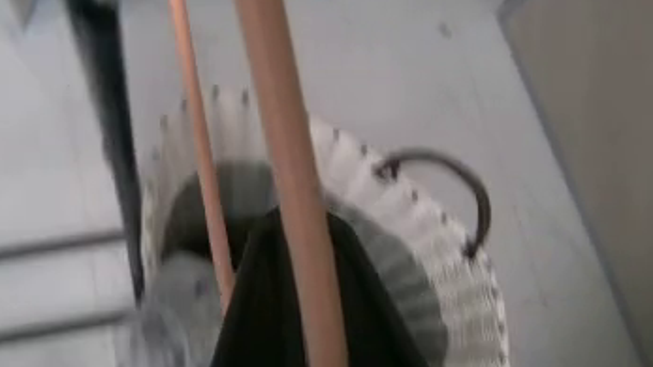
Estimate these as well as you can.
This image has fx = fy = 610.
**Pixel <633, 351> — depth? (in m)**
1.236 meters

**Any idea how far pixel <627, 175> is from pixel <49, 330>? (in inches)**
42.7 inches

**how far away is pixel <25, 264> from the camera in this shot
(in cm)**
99.3 centimeters

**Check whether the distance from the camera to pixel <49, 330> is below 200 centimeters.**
yes

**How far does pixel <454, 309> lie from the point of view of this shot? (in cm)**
77.9 centimeters

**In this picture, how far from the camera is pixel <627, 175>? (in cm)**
120.9 centimeters

